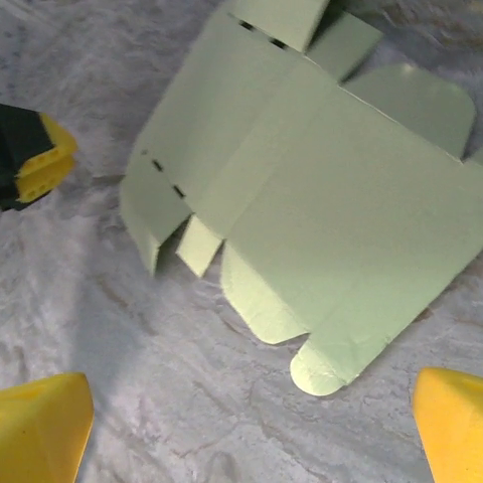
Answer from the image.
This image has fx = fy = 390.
Q1. How far is the box near (327,201) laterally from where the fingertips are? Give it in centimeters.
A1. 5.5 cm right.

Q2. From the fingertips, how far forward (along the gripper axis) is the box near (327,201)? Give it in centimeters.
A2. About 19.3 cm.

